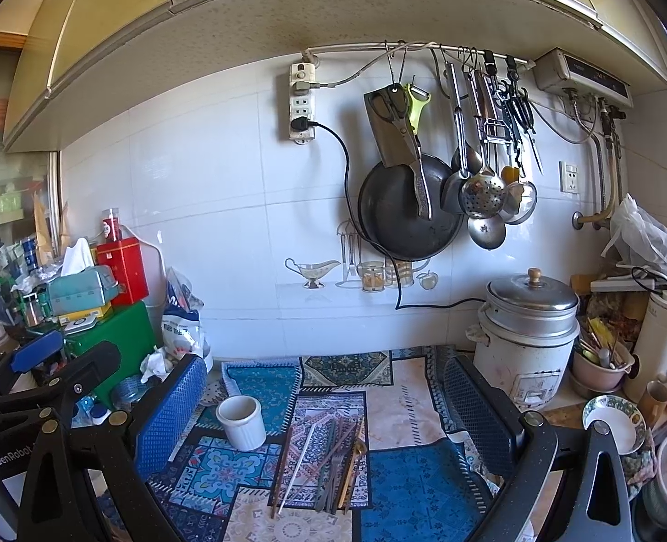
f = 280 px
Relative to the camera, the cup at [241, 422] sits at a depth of 45.6 cm.
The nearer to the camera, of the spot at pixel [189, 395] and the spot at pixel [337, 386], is the spot at pixel [189, 395].
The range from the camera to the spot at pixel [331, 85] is 50.9 cm.
